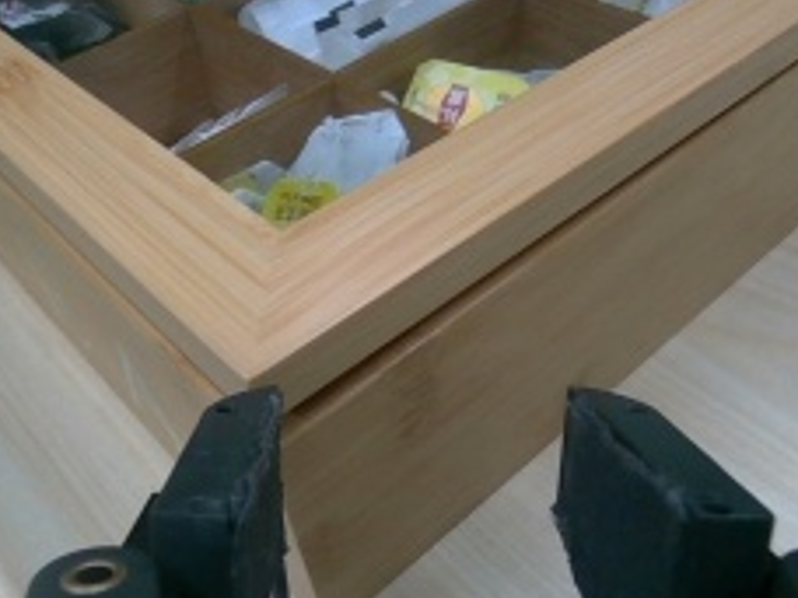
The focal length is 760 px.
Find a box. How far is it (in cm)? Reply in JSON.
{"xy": [488, 281], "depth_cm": 13.9}
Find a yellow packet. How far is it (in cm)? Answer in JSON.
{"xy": [456, 92], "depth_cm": 20.0}
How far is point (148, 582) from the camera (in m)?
0.066
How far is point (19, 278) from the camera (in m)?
0.262
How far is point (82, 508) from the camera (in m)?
0.207
